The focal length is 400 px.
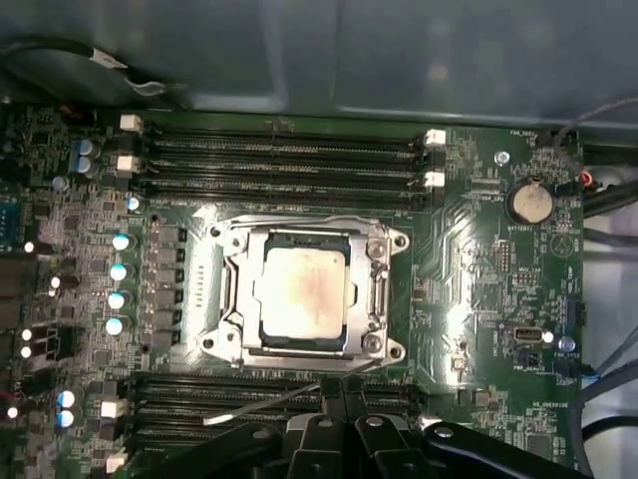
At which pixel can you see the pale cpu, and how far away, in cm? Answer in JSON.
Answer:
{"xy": [305, 288], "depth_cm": 19.2}

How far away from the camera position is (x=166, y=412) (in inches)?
7.61

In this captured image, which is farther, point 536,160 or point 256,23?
point 536,160

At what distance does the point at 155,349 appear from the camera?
19.8 cm

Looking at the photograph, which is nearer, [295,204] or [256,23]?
[256,23]

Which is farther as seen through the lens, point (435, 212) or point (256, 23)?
point (435, 212)

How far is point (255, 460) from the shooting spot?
10.0cm

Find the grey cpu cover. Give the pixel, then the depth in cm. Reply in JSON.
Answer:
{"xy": [376, 288], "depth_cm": 19.4}

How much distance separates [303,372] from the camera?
0.20m

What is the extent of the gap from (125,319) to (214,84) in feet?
0.40

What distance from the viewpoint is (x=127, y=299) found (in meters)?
0.19

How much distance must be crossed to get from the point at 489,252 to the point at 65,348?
0.715ft

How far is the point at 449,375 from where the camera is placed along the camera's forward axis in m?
0.20

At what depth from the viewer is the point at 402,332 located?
19.9 centimetres

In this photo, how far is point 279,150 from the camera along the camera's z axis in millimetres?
203

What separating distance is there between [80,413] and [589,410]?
0.26 metres

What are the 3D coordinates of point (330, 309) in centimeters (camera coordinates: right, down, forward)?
(0.7, 3.2, 19.2)

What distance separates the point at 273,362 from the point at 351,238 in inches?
2.87

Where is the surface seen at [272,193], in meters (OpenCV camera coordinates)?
(-0.022, -0.026, 0.201)
